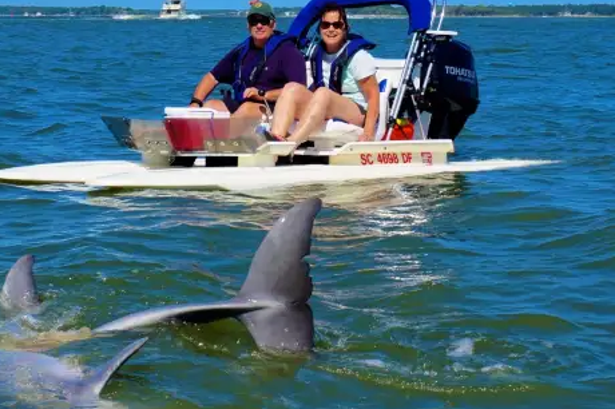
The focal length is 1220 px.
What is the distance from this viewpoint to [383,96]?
534 inches

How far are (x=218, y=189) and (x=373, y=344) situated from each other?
5.45 metres

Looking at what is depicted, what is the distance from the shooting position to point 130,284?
8124mm

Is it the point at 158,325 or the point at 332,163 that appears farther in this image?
the point at 332,163

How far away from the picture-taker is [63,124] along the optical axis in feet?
60.9

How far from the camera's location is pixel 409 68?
13.2 m

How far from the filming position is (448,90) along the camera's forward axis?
535 inches

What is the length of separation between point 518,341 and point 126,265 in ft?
10.00

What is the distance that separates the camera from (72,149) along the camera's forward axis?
1570 cm

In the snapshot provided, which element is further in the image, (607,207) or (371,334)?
(607,207)

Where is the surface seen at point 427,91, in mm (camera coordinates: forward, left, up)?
(13483, -1316, 1243)

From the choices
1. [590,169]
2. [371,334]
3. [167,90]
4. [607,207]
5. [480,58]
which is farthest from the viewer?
[480,58]

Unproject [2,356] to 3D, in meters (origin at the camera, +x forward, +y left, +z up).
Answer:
(6.13, 1.56, -0.77)

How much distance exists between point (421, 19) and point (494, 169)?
1828 millimetres

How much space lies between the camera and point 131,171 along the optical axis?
12.4 meters

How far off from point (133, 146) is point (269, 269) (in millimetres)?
6617

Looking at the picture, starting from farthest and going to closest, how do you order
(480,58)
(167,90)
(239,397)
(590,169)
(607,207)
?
(480,58)
(167,90)
(590,169)
(607,207)
(239,397)

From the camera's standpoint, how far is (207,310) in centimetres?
637

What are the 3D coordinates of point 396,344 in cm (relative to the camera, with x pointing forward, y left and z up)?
(679, -50, -78)

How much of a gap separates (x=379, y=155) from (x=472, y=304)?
4.91m

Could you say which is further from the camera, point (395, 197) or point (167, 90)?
point (167, 90)

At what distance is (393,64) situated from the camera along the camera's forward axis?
14272mm

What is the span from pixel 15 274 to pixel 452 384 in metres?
2.73
